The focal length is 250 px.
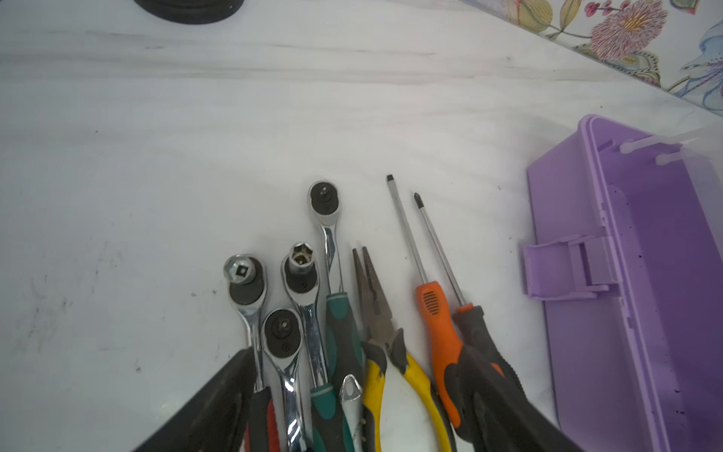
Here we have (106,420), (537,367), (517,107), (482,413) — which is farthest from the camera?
(517,107)

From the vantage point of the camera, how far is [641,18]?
38.3 centimetres

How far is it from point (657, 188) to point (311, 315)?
39.4 cm

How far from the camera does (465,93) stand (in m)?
0.313

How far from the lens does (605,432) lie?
0.565 ft

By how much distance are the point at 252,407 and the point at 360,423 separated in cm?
7.2

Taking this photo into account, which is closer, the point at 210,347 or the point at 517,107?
the point at 210,347

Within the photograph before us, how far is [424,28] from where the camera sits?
33.7cm

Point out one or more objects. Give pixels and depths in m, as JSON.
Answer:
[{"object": "orange screwdriver", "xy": [433, 321], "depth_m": 0.193}, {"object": "black screwdriver", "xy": [473, 328], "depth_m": 0.196}]

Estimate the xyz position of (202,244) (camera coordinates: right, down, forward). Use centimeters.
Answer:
(-11.8, 1.7, 19.3)

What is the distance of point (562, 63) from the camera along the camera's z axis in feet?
1.254

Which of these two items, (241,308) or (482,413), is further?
(241,308)

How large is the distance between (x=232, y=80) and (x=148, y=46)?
79 mm

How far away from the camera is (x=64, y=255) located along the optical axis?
0.172 meters

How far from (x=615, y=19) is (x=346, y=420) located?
622 millimetres

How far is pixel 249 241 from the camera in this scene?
0.201 m

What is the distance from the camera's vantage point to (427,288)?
201mm

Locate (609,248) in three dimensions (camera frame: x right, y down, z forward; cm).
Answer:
(18.3, 1.9, 18.4)
